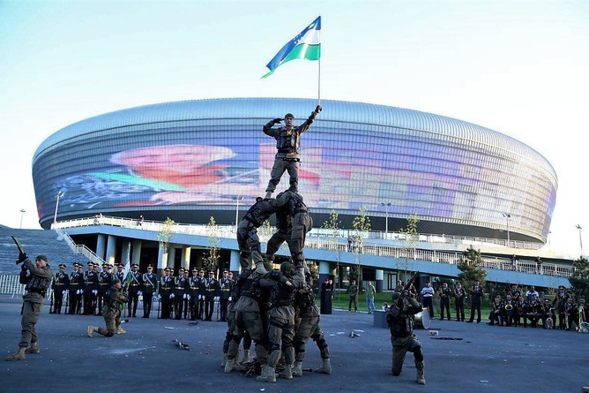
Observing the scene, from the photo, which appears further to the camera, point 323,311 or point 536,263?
point 536,263

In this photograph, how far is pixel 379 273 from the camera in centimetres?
6388

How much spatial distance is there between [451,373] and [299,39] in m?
9.91

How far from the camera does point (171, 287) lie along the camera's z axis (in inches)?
876

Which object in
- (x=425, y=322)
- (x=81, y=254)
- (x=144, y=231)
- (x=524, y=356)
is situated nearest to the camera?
(x=524, y=356)

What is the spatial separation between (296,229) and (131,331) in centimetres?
776

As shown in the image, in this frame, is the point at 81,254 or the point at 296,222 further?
the point at 81,254

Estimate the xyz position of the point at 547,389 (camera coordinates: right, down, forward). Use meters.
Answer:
(4.55, 3.45, 8.89)

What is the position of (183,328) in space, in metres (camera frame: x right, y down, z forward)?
(-3.99, 4.73, 17.81)

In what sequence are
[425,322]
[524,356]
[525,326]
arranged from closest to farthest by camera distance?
1. [524,356]
2. [425,322]
3. [525,326]

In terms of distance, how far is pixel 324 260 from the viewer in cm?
5058

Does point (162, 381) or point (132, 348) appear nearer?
point (162, 381)

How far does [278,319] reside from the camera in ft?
30.4

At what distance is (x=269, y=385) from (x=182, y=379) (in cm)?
154

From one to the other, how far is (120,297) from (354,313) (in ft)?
58.7

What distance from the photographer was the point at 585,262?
119 ft

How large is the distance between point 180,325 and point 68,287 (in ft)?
22.6

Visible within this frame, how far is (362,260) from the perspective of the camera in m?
49.5

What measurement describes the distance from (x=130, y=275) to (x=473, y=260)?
29.3m

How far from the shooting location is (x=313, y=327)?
10086 mm

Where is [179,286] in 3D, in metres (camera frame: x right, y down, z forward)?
(-5.20, 4.06, 22.36)

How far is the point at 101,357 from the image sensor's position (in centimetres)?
1059

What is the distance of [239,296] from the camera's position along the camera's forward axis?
10.4 m
